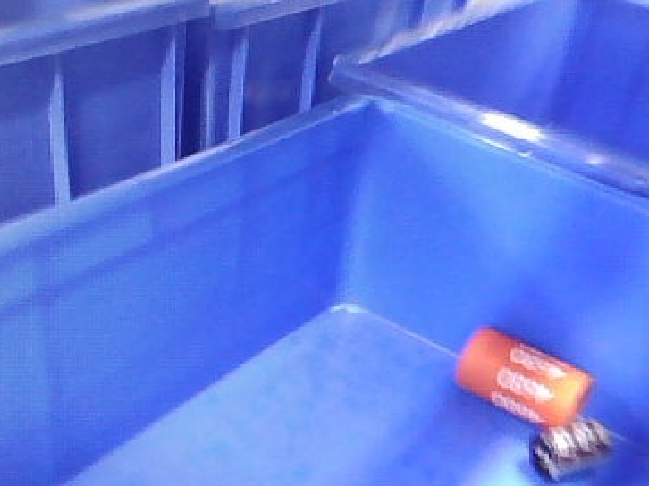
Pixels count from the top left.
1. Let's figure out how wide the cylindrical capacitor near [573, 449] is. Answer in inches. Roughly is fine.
1 inch
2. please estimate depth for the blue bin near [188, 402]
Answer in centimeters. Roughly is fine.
54 centimeters
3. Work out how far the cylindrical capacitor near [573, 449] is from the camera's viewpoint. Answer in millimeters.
548 millimeters
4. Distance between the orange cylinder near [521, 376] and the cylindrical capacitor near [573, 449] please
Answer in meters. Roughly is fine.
0.06 meters
